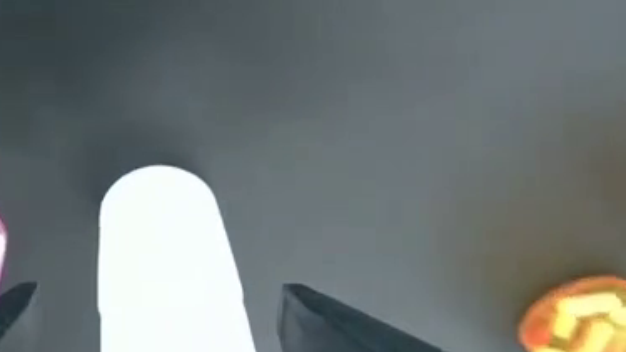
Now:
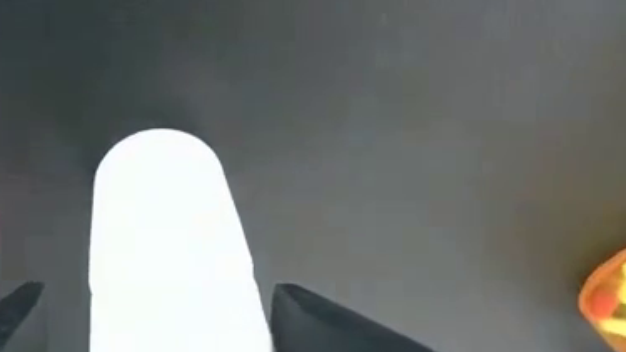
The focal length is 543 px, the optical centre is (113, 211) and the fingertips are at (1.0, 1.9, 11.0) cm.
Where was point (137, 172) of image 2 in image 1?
[141, 205]
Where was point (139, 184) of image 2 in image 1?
[143, 216]
